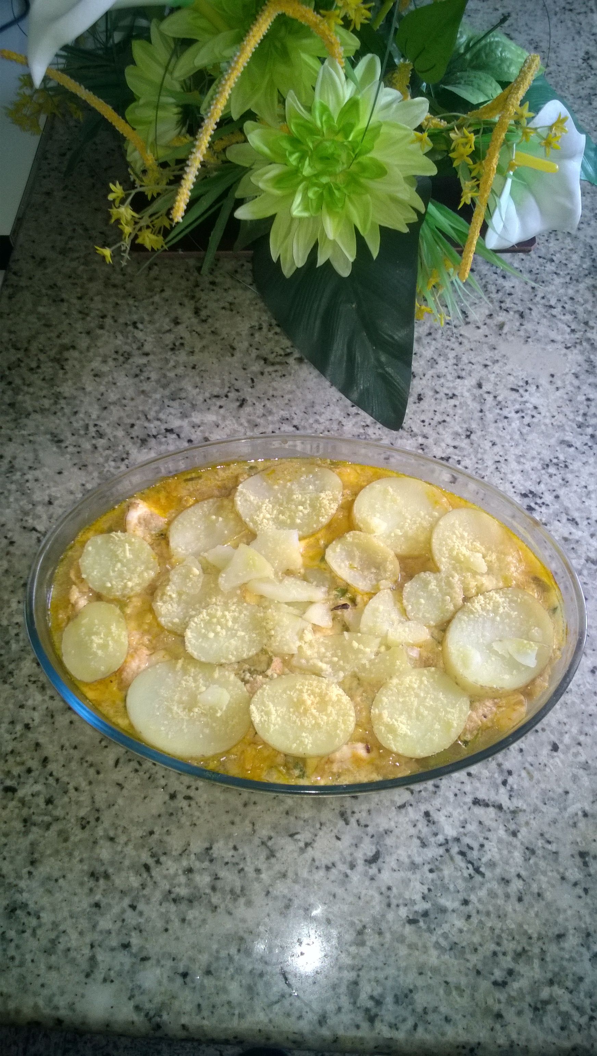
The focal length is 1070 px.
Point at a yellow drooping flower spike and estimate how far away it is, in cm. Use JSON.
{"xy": [495, 156], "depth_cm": 59.2}
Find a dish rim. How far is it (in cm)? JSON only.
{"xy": [257, 783], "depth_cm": 57.7}
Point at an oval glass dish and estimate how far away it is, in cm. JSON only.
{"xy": [326, 452], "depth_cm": 69.9}
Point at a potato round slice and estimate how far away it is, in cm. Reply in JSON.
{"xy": [188, 708], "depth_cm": 61.8}
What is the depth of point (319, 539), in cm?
67.8
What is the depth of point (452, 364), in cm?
79.3
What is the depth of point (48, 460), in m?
0.74
